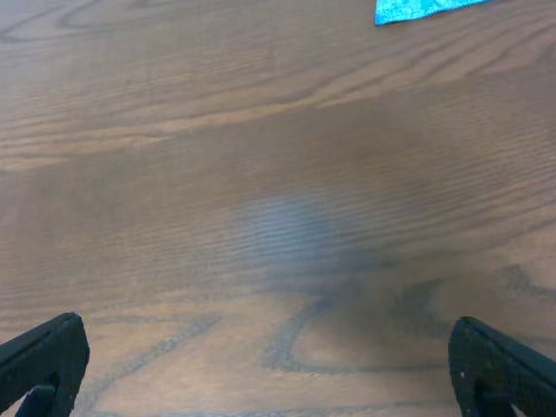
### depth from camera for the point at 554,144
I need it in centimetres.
30.7 centimetres

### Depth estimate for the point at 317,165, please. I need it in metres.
0.323 metres

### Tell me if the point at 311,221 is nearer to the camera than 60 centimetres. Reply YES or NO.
YES

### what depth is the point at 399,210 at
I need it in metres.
0.294 metres

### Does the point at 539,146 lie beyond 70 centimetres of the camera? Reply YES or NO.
NO

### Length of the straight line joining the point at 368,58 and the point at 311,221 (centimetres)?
19.1 centimetres

